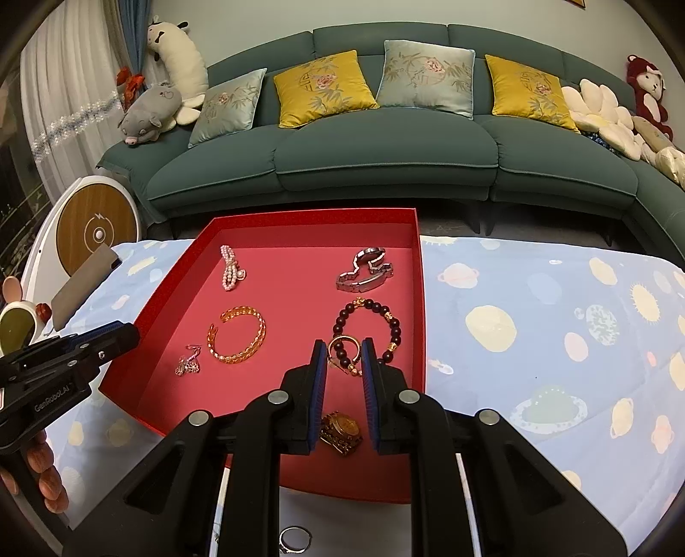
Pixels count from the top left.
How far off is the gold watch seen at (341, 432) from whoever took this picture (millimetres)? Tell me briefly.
Approximately 140 mm.
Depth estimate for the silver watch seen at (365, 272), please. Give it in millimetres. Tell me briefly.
I'd estimate 258 mm.
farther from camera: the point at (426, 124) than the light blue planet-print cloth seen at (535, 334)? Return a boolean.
true
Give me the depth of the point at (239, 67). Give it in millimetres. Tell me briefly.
Maybe 1078 mm.
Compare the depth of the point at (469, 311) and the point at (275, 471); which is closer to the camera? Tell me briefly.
The nearer one is the point at (275, 471).
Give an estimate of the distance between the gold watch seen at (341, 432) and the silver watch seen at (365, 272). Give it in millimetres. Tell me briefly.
Just about 155 mm.
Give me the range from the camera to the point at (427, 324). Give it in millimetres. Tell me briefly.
Estimated at 206 mm.
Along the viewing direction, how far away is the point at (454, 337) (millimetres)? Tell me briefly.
Around 193 mm.
